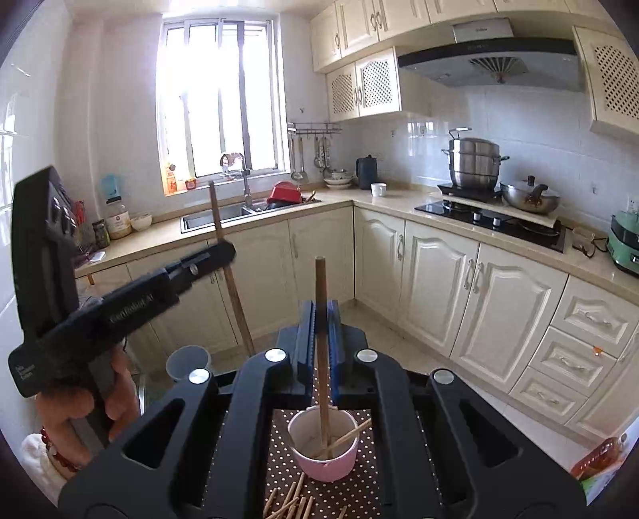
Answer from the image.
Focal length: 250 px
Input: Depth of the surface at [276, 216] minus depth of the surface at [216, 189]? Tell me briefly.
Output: About -12.0 inches.
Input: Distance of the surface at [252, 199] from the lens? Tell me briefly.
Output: Roughly 64.6 inches.
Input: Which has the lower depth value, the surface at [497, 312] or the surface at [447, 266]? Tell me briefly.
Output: It's the surface at [497, 312].
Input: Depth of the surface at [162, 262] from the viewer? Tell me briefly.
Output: The camera is 37.6 inches from the surface at [162, 262].
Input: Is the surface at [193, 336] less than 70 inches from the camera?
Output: Yep.
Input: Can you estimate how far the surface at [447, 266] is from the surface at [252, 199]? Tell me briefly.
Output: The distance is about 50.7 inches.
